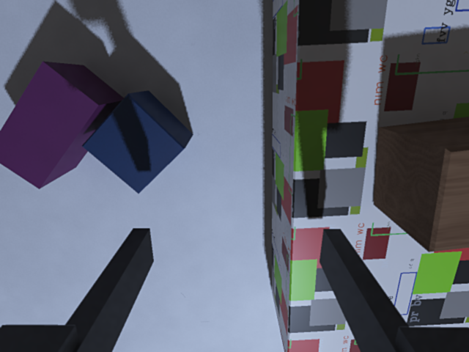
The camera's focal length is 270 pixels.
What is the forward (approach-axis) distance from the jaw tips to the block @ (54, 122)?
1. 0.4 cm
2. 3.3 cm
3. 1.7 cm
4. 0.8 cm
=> 2
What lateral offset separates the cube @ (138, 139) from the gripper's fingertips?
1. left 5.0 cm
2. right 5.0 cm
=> 1
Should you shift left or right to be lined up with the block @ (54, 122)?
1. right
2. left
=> 2
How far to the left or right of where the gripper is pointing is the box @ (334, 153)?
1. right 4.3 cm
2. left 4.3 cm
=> 1
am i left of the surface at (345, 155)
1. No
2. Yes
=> 2
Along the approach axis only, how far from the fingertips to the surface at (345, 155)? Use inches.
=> 0.6 in
